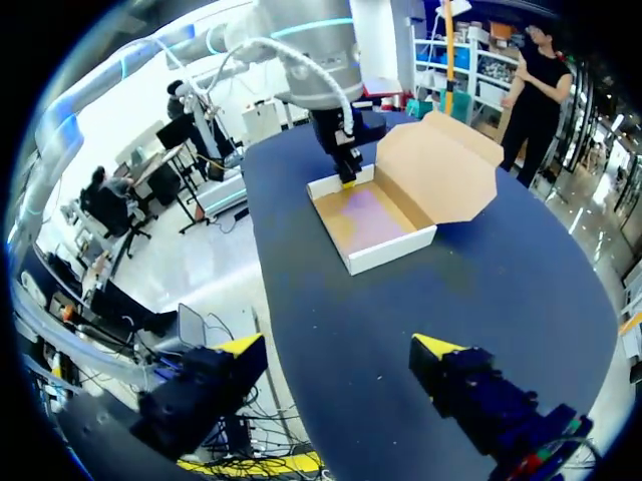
Operator: Find the distance between the spot at pixel (x=177, y=206) and the camera. Use mm. No need to be exact.
Robot: 2047
Operator: Find the distance between the spot at pixel (x=249, y=295) and the camera. Use mm. No need to be exact.
Robot: 1172
Operator: Find the distance between the spot at pixel (x=475, y=319) and the camera. Use mm. No need to be exact.
Robot: 232
Operator: Find the distance between the spot at pixel (x=247, y=91) and the camera. Use mm. No need to be exact.
Robot: 2065
Operator: Find the distance between the spot at pixel (x=313, y=202) and the camera. Use mm. No need to be exact.
Robot: 405
Operator: Find the distance between the spot at pixel (x=472, y=177) and the camera. Use mm. No need to be exact.
Robot: 255
Operator: Depth to the spot at pixel (x=238, y=291), please. Use mm. No need to be exact.
Robot: 1196
